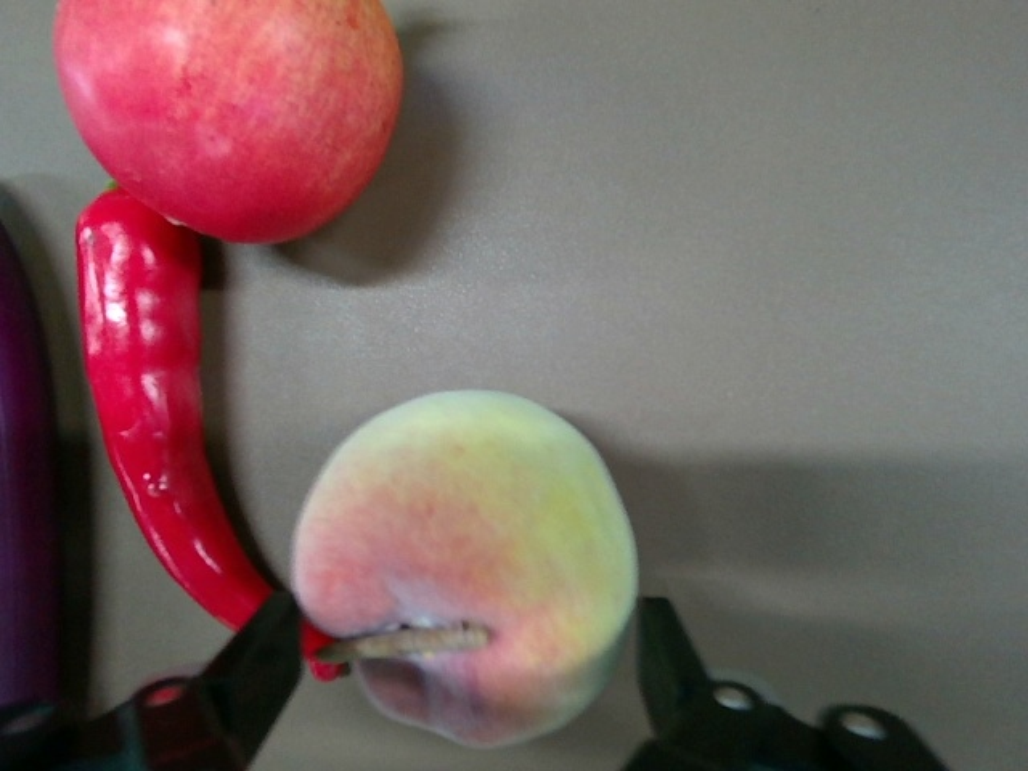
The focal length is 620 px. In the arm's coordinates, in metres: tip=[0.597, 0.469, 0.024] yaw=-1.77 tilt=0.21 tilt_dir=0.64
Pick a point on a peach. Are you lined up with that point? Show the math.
Peach: at (466, 509)
Going straight down, the gripper lands at: (477, 614)
Offset right in the picture: about 0.008 m
Offset up in the picture: about 0.036 m
Picture right, in the arm's axes = (cos(yaw), sin(yaw)) = (cos(-1.77), sin(-1.77)) = (-0.198, -0.980)
Picture up, in the arm's axes = (-sin(yaw), cos(yaw)) = (0.980, -0.198)
Move = offset right * picture right + offset up * picture up = 0.008 * (-0.198, -0.980) + 0.036 * (0.980, -0.198) = (0.034, -0.015) m
Target = tip + move = (0.597, 0.469) + (0.034, -0.015) = (0.631, 0.454) m
Length of the move = sqrt(0.034^2 + (-0.015)^2) = 0.037 m
Lined up (within 0.02 m)? 0.037 >= 0.02, so no
